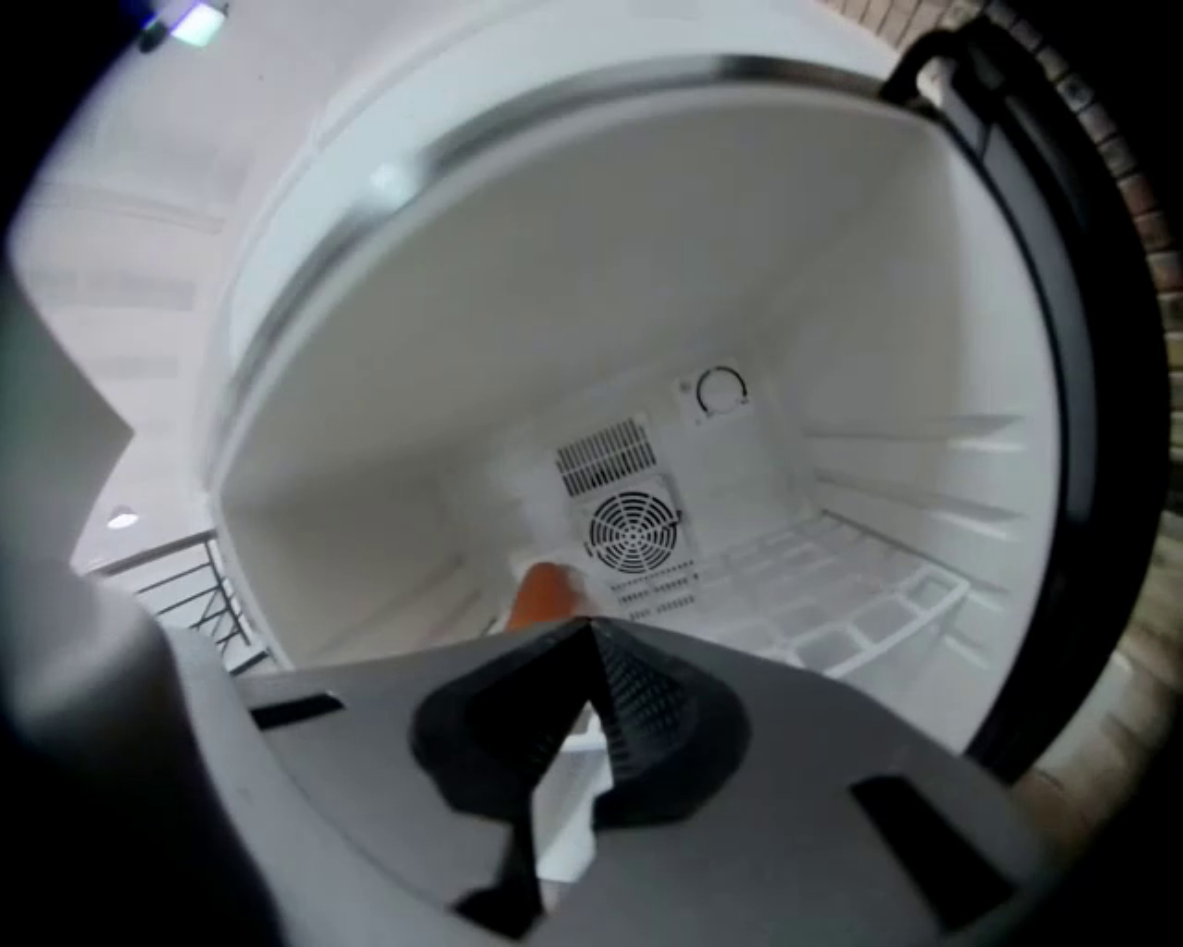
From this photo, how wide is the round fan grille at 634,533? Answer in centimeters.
About 7.7 centimeters.
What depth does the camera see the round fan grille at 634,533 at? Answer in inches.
About 9.5 inches.
